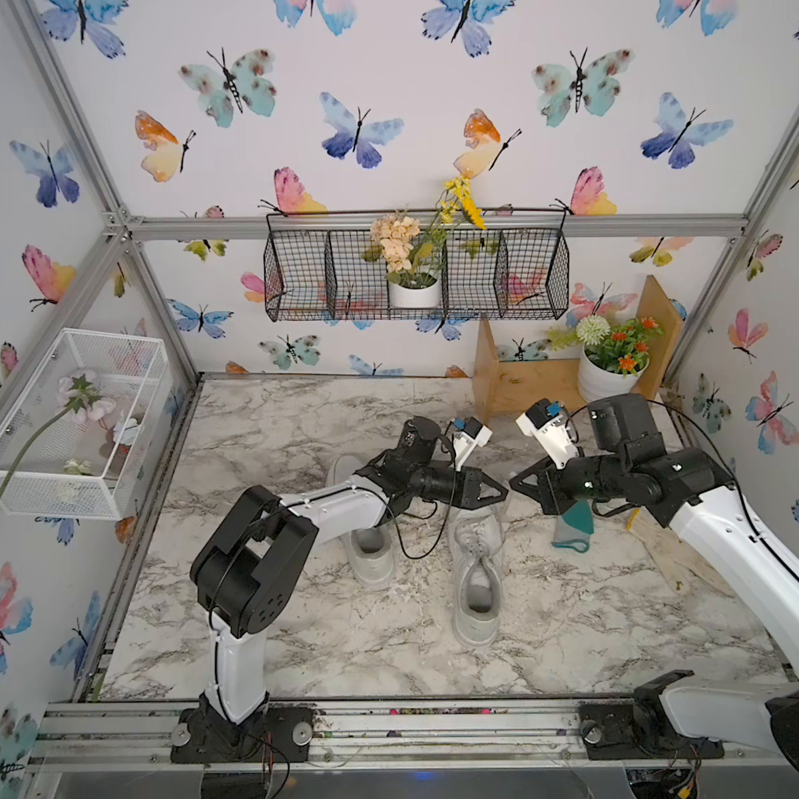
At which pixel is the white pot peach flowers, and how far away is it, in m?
(409, 250), 0.840 m
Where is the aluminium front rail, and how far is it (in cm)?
(54, 745), 75.1 cm
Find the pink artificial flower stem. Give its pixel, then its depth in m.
(85, 401), 0.757 m
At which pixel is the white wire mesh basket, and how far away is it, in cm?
(86, 434), 75.3 cm
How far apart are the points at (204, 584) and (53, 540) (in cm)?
47.2
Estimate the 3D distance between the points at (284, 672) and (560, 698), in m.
0.444
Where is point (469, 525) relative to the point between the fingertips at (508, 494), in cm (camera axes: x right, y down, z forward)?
-5.7, 6.5, 6.2
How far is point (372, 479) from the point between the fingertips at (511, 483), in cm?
21.2
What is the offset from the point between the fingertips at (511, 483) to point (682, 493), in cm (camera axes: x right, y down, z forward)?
12.3, -1.8, -24.6
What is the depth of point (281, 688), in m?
0.801
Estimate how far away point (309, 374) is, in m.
1.258
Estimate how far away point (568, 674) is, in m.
0.812
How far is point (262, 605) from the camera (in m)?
0.494
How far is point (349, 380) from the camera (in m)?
1.241
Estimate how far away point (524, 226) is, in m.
0.940
